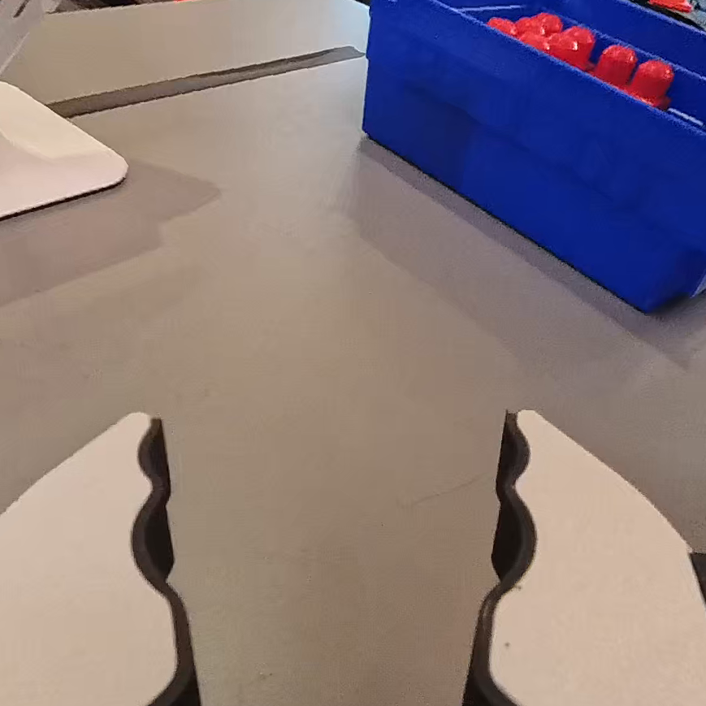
viewer distance to the spot at (586, 349) (cm) = 37.6
the spot at (10, 495) distance from lens (cm) = 23.4
extra camera distance the blue bin at (574, 182) compared to the spot at (262, 435) (cm) = 14.1
sensor-to-spot at (520, 270) distance (cm) = 43.1
range to the grey table at (279, 324) (cm) = 34.3
the spot at (622, 497) camera range (cm) = 9.8
the spot at (684, 249) range from camera (cm) = 38.3
